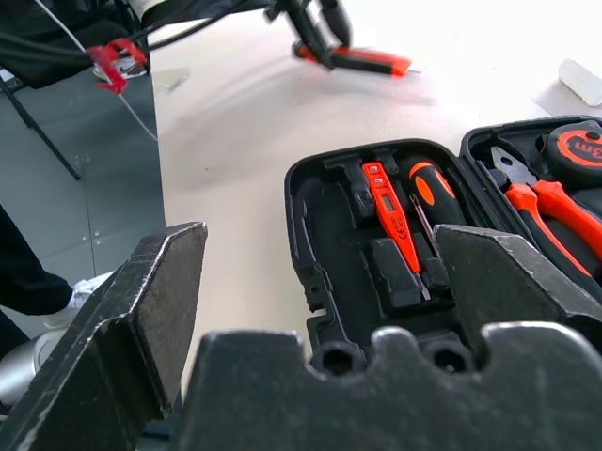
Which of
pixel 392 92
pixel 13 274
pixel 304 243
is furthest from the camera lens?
pixel 13 274

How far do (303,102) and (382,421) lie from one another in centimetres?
36.9

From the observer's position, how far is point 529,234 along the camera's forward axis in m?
0.239

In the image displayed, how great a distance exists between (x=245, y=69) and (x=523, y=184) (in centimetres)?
31.0

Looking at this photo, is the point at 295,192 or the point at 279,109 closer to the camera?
the point at 295,192

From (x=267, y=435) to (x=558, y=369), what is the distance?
3.8cm

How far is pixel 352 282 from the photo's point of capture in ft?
0.819

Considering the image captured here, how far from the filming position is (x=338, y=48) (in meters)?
0.383

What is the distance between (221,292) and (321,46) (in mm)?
263

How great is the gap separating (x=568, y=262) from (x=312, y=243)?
15.9cm

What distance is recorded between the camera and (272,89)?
15.73 inches

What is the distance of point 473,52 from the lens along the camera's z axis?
1.362 ft

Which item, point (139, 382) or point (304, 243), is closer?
point (139, 382)

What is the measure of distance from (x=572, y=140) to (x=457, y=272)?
0.269 m

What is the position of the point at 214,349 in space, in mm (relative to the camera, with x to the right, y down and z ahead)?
(-11, 17, 51)

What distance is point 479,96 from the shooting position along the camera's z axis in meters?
0.371

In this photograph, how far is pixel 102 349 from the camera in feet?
0.185

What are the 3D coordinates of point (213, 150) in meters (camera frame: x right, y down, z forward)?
(-0.079, -0.069, 0.348)

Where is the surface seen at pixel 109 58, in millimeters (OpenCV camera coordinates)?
(-157, -139, 309)

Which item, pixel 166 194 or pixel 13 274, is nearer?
pixel 166 194

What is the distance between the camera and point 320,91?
1.275 feet

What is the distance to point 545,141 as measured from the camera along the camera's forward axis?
0.291 m

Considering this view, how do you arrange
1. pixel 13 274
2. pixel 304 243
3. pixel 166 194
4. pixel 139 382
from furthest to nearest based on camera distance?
pixel 13 274 > pixel 166 194 > pixel 304 243 > pixel 139 382
